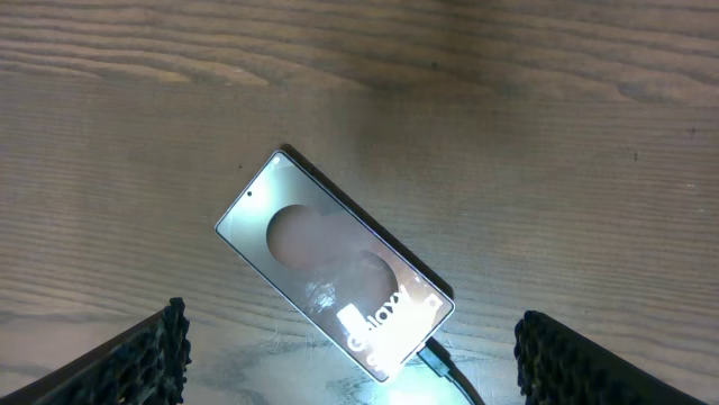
Forward distance along the approach axis, fingertips to the phone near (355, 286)? 5 in
For this frame, decide whether the end effector is aligned with the phone to within 2 in. True or false? false
